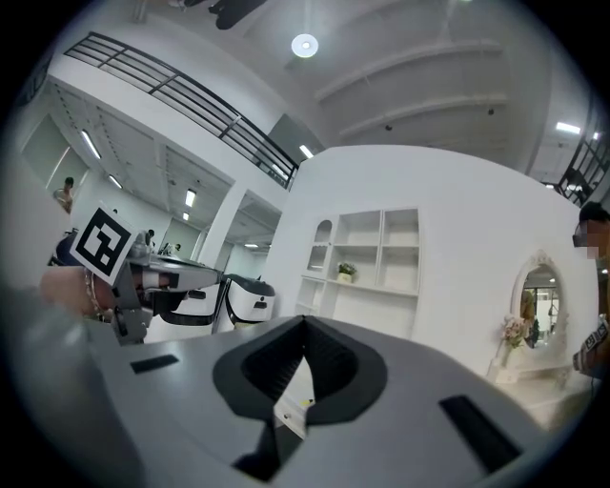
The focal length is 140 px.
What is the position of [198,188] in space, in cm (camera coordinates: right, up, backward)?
(-249.9, 132.2, -272.1)

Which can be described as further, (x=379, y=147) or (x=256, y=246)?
(x=256, y=246)

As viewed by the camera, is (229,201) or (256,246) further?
(256,246)

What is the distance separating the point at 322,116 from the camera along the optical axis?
144.94 inches

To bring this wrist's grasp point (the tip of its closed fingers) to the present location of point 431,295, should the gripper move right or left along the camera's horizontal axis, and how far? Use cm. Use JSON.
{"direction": "right", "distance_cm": 91.2}

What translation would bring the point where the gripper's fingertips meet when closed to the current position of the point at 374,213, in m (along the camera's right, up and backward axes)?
(0.590, 0.325, -1.053)

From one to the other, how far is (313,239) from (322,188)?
1.059m

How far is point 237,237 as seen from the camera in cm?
597.1

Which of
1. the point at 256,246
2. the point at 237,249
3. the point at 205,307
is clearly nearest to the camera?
the point at 205,307

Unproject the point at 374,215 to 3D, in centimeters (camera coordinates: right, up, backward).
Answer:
(59.7, 26.2, -118.9)

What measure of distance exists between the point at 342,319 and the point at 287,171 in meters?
3.048

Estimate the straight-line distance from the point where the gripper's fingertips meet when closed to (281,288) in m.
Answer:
1.816

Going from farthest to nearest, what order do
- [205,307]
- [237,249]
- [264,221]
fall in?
1. [237,249]
2. [264,221]
3. [205,307]

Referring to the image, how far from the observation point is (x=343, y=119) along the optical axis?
376.6 cm

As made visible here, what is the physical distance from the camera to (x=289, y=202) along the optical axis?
256.0 cm

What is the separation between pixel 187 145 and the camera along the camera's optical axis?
1377 mm

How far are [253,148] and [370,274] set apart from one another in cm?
295.1

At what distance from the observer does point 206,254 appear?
168.1 centimetres

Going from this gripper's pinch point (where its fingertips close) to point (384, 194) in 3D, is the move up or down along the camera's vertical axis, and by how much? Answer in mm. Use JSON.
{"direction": "up", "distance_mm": 592}

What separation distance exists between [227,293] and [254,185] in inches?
66.94

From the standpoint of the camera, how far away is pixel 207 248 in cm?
169.7

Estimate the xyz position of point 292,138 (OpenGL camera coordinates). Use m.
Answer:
(-0.448, 3.252, -3.758)

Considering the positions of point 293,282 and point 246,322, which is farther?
point 293,282

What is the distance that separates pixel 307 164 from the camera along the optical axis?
2795mm

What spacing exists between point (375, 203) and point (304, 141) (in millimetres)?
3704

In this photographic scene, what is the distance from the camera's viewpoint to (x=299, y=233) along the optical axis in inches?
78.59

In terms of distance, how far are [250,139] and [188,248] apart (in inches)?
229.38
